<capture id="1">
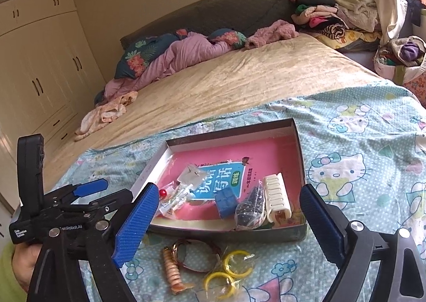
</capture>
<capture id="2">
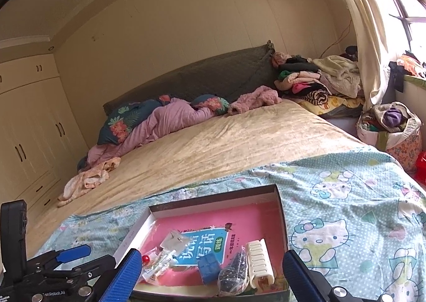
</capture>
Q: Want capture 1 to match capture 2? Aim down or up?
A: Up.
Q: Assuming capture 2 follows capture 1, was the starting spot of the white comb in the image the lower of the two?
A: No.
